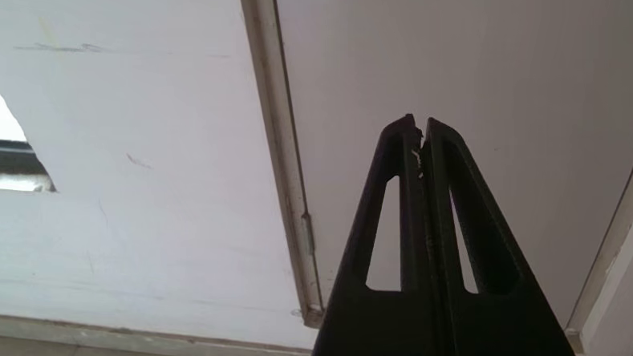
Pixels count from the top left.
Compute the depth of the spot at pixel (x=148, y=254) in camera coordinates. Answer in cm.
102.6

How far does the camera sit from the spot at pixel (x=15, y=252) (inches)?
43.9

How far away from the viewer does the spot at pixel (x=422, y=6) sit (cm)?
61.7

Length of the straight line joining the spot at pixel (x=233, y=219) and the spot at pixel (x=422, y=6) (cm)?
48.2

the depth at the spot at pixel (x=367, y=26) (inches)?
25.6

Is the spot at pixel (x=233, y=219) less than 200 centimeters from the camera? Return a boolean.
true

